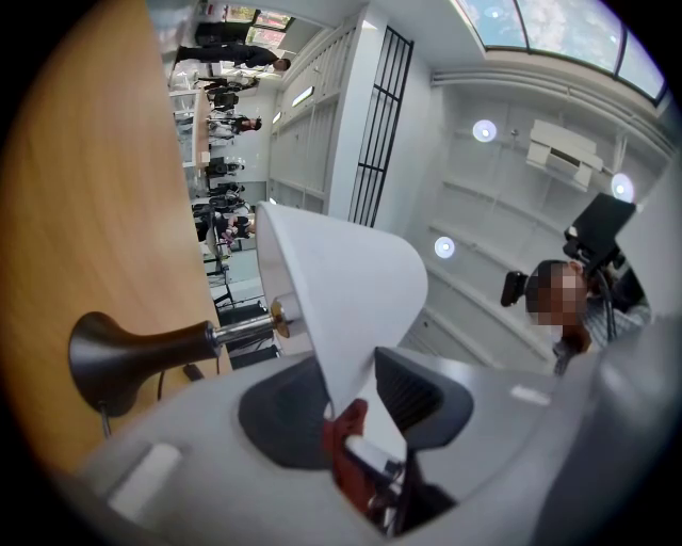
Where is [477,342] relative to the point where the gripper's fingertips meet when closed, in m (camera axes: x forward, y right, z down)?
(3.973, 4.151, 2.266)

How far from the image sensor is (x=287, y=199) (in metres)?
4.419

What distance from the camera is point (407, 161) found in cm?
323.5

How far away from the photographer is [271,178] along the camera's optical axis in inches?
216.16

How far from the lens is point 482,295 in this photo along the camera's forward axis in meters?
3.973

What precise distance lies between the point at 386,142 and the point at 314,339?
3.726 m

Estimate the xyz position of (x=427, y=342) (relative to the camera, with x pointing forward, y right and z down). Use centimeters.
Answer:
(515.2, 284.9, 259.1)

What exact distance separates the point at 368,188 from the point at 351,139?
1.038 meters

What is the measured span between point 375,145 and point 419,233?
317.4 cm

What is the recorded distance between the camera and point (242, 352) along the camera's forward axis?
6.371 ft

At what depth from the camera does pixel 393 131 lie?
2552mm

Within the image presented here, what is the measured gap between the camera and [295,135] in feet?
11.532

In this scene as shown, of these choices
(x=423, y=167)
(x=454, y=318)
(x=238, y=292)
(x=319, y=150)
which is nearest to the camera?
(x=238, y=292)

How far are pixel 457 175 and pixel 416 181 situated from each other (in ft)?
4.925

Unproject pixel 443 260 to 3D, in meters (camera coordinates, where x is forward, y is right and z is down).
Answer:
(4.826, 3.129, -0.333)

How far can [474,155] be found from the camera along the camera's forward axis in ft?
10.436

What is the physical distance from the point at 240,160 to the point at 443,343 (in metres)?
10.044

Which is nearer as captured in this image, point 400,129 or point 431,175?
point 400,129

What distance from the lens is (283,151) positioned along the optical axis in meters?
4.272

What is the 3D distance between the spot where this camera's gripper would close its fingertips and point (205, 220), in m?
2.775

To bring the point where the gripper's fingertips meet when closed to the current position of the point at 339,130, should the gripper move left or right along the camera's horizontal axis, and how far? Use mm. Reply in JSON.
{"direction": "left", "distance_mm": 149}

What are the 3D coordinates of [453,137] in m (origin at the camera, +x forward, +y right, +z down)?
(3.428, 3.124, -3.996)

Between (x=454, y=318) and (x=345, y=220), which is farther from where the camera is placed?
(x=454, y=318)

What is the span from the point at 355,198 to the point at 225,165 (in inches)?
209.99

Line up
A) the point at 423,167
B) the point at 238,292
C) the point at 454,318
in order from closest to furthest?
the point at 238,292
the point at 423,167
the point at 454,318

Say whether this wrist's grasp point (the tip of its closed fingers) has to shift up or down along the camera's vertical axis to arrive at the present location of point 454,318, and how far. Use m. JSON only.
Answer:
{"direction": "down", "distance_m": 1.534}

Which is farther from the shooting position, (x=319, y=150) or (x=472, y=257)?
(x=472, y=257)
